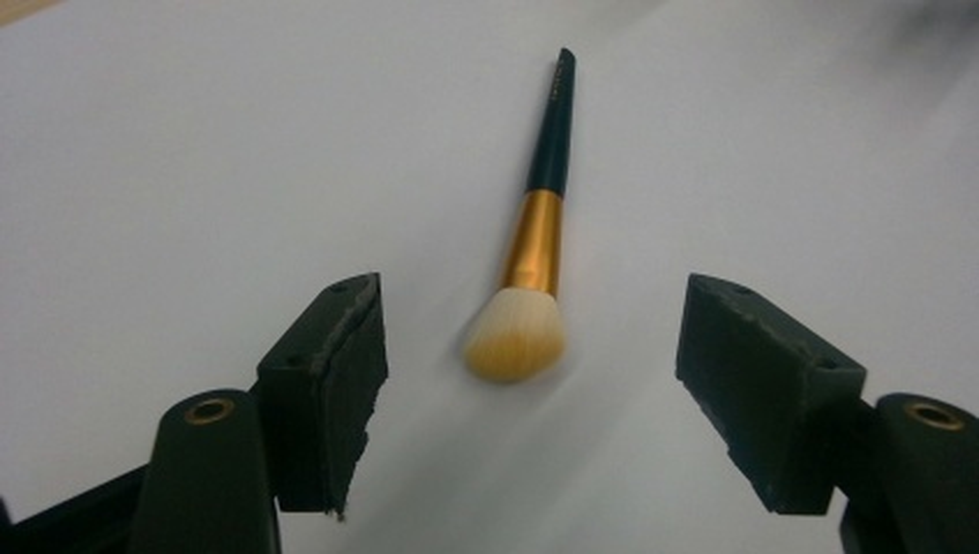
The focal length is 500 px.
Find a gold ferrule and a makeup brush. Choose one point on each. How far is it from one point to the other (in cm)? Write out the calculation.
Gold ferrule: pixel (532, 266), depth ≈ 18.8 cm
Makeup brush: pixel (516, 345), depth ≈ 17.0 cm
Gap across the image ≈ 2.8 cm
Depth gap = 18.8 - 17.0 = 1.8 cm
Total distance = sqrt(gap across the image^2 + depth gap^2) = sqrt(2.8^2 + 1.8^2) = 3.3 cm
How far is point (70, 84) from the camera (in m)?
0.247
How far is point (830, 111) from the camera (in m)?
0.257
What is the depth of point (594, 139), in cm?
24.2
